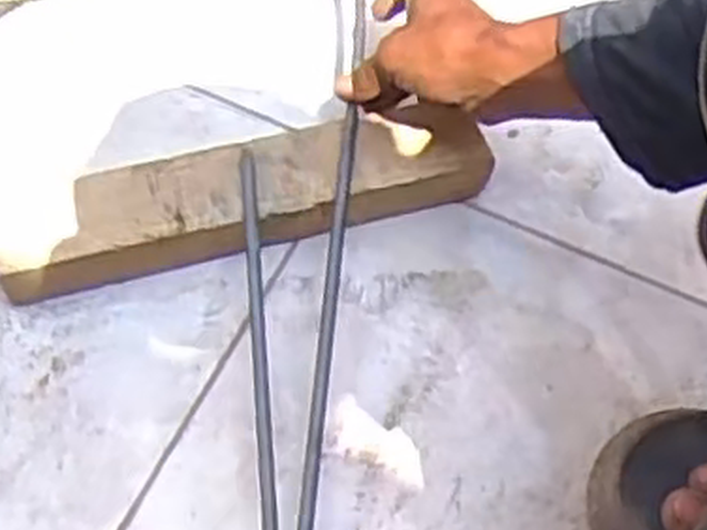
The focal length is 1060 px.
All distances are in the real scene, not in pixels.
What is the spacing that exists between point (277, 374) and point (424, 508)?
4.56 inches

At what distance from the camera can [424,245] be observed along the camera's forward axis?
0.67 metres

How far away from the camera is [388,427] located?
1.994ft

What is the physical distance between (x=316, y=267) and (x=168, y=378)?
0.374ft

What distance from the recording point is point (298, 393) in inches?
24.19

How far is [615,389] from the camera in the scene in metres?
0.63

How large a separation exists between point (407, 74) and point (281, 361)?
18.3 cm

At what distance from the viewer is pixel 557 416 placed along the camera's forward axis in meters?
0.62

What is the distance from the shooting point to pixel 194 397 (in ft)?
2.02

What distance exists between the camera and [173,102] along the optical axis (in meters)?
0.71

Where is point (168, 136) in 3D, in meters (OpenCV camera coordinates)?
(-0.124, -0.086, 0.716)

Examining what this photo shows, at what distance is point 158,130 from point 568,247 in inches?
11.05

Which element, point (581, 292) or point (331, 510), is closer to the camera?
point (331, 510)

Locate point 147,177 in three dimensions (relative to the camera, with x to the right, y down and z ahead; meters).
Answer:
(-0.125, -0.053, 0.646)

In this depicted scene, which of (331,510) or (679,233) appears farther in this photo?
(679,233)

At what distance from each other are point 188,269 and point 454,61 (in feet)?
0.66

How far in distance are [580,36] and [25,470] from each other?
375 mm

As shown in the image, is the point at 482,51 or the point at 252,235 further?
the point at 252,235

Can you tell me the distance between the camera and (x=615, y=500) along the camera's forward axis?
54.7 cm

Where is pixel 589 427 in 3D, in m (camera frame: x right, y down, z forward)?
(0.139, 0.096, 0.621)

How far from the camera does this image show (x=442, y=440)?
0.60m
